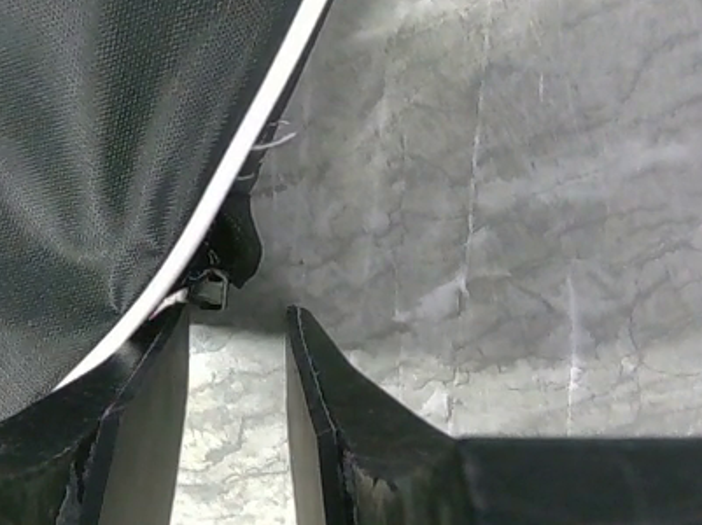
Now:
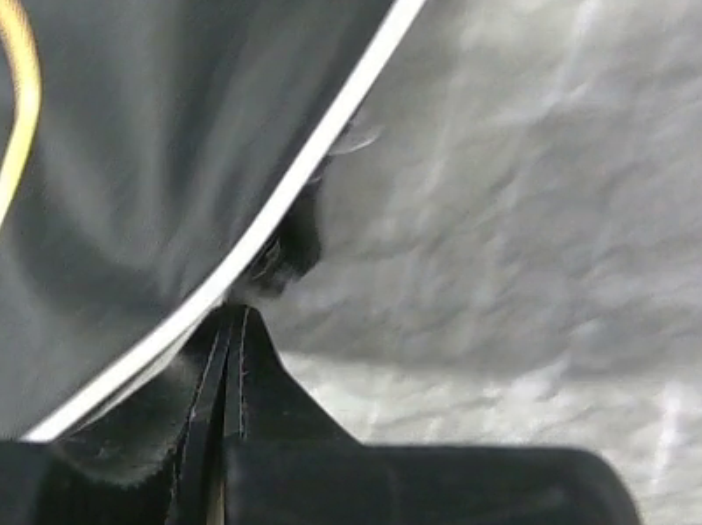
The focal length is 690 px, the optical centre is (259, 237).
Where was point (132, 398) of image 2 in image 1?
on the gripper
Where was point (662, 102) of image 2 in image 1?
out of view
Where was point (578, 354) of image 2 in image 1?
[477, 262]
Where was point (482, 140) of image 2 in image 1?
[348, 57]
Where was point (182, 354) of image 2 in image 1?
moved
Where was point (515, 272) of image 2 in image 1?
[402, 186]
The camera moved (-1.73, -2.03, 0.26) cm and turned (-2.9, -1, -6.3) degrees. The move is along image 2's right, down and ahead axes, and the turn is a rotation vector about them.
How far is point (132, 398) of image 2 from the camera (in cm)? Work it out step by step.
Match in image 1: it moves with the camera, so can't triangulate
Depth ~ 9.4 cm
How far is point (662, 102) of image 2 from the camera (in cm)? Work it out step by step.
Match in image 1: out of view, so can't triangulate
Depth ~ 11.4 cm
